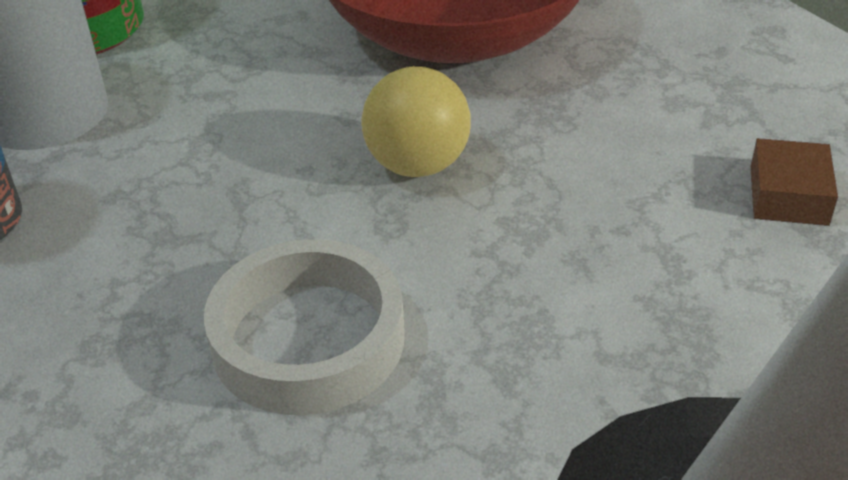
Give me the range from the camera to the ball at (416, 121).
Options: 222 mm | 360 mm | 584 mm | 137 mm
584 mm
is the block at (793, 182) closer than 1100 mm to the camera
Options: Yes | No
Yes
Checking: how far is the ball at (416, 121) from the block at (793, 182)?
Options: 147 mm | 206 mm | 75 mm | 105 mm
206 mm
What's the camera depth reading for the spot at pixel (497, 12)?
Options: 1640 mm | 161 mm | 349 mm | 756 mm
756 mm
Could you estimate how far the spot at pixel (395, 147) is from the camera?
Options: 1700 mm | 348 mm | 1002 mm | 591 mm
591 mm
